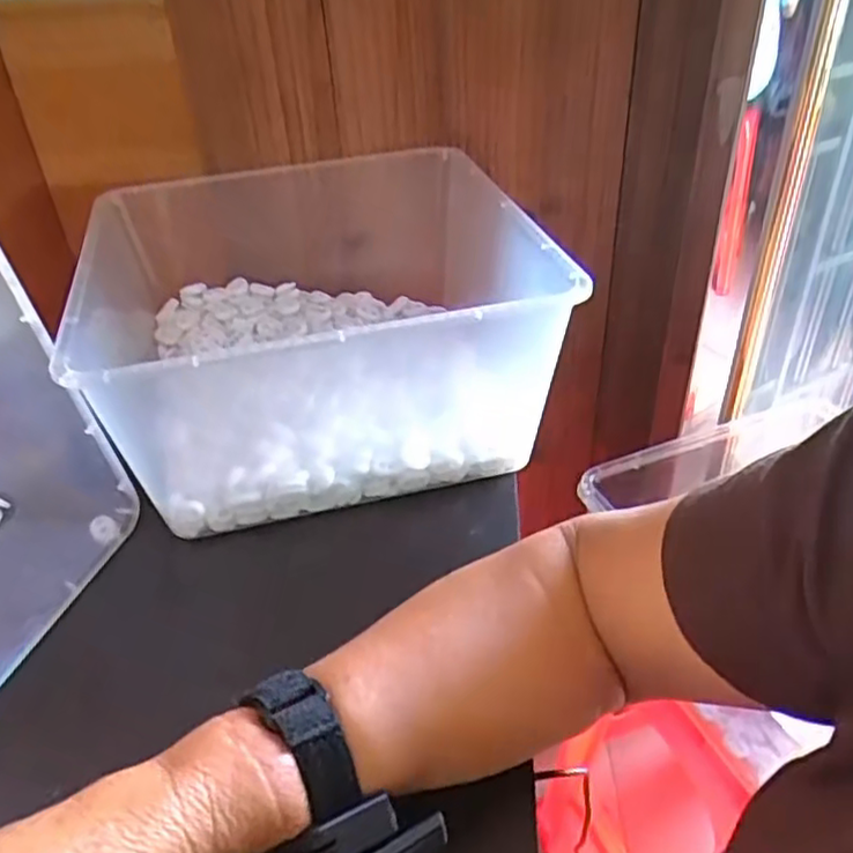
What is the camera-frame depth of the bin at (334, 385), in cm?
57.8
